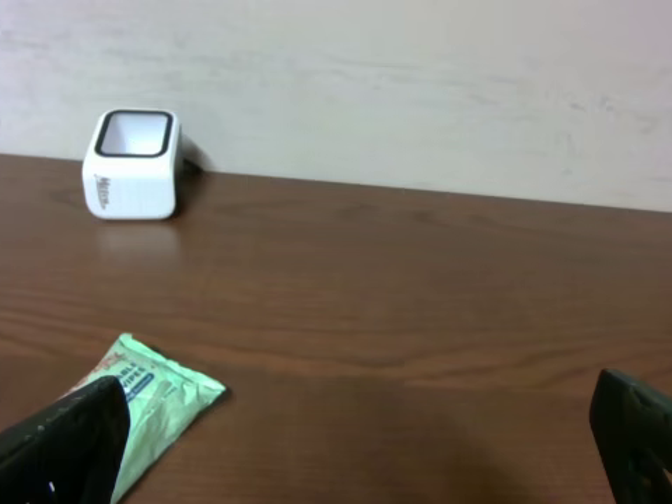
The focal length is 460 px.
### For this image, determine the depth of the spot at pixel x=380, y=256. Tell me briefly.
Maybe 45.5 cm.

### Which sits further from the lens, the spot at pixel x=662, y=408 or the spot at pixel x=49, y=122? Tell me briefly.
The spot at pixel x=49, y=122, by depth.

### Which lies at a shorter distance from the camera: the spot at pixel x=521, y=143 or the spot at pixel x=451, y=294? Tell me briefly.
The spot at pixel x=451, y=294.

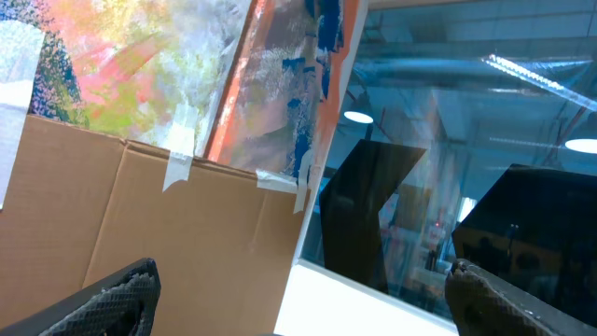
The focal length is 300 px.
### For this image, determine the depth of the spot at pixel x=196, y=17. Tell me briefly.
Maybe 54.8 cm.

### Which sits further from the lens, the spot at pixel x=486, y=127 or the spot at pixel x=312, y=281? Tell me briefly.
The spot at pixel x=312, y=281, by depth.

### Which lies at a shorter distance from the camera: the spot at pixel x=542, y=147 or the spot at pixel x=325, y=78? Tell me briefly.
The spot at pixel x=542, y=147.

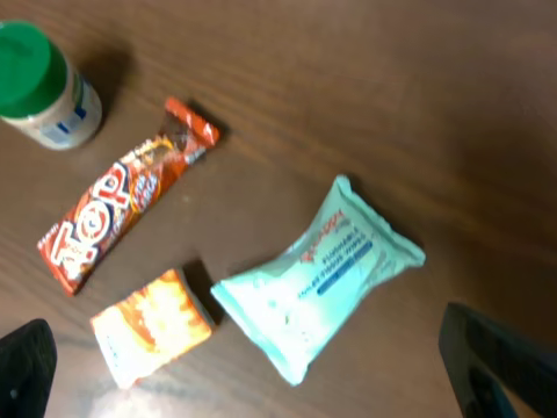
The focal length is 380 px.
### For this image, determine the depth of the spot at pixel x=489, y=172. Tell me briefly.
Maybe 30.2 cm.

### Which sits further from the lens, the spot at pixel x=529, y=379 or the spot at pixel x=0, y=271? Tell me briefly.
The spot at pixel x=0, y=271, by depth.

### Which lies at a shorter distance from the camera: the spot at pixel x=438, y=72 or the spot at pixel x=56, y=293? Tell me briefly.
The spot at pixel x=56, y=293.

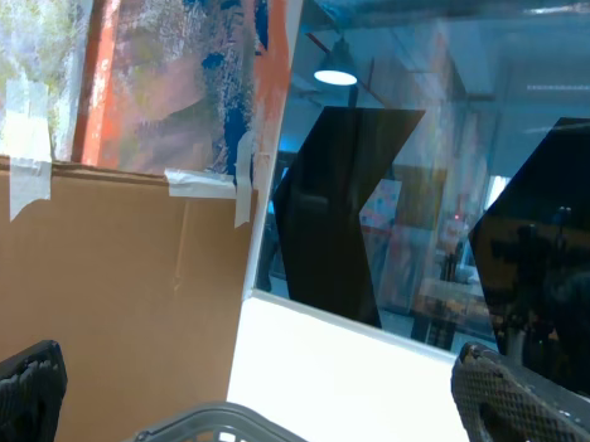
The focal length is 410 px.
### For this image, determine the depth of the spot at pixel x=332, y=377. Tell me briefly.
Maybe 83.3 cm.

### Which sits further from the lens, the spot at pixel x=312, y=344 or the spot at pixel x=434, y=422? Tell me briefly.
The spot at pixel x=312, y=344, by depth.

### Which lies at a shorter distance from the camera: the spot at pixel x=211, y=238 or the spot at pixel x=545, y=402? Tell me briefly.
The spot at pixel x=545, y=402.

